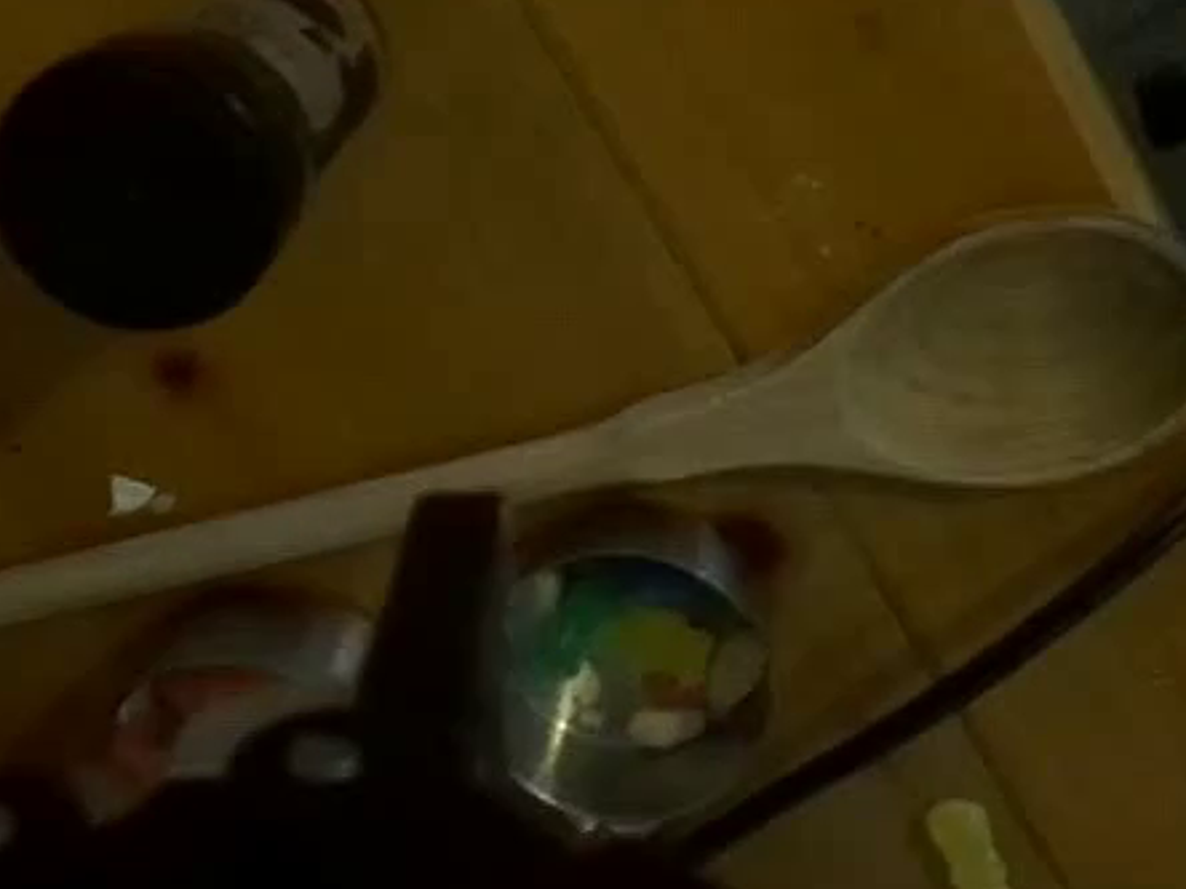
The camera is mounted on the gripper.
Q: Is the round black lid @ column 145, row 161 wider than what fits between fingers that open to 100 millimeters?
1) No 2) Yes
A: 1) No
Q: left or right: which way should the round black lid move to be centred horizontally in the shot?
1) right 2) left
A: 1) right
